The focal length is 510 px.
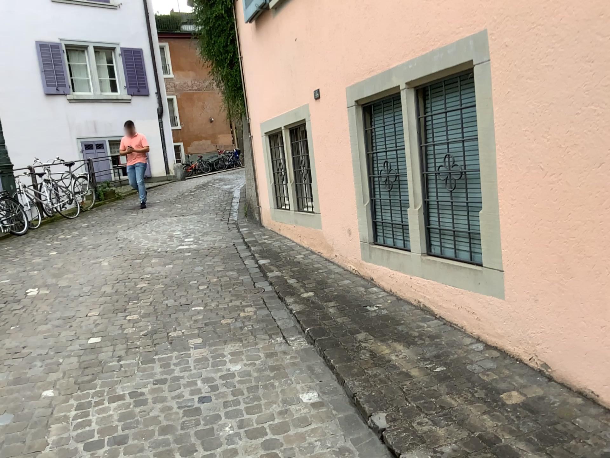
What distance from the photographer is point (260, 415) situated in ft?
7.97

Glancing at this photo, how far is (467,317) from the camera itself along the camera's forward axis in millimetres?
3027

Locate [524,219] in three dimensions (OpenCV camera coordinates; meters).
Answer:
(1.10, -0.05, 2.48)

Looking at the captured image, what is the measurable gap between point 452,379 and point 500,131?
49.1 inches

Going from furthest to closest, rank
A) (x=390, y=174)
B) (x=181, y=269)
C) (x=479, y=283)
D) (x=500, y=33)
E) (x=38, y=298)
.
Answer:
(x=181, y=269)
(x=38, y=298)
(x=390, y=174)
(x=479, y=283)
(x=500, y=33)

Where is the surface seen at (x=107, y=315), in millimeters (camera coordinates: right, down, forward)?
(-1469, 653, 3861)

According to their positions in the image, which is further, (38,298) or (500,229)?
(38,298)

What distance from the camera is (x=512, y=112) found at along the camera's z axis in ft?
7.98

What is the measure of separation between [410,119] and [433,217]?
652 mm

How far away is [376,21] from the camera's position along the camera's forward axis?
11.3 feet

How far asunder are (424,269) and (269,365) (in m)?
1.23

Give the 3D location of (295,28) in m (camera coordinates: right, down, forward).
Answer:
(-0.04, -1.89, 4.77)

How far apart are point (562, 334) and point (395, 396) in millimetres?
833

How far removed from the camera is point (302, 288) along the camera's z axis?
13.1 feet

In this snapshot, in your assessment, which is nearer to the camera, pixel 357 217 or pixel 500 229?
pixel 500 229

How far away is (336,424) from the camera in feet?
7.62

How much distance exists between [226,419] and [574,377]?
5.35 ft

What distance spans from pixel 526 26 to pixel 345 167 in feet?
6.74

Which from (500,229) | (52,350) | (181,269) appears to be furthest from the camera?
(181,269)

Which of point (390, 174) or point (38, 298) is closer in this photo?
point (390, 174)

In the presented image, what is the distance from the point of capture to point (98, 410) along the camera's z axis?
2555mm

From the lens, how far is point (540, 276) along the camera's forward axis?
244 centimetres

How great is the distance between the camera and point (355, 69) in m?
3.79
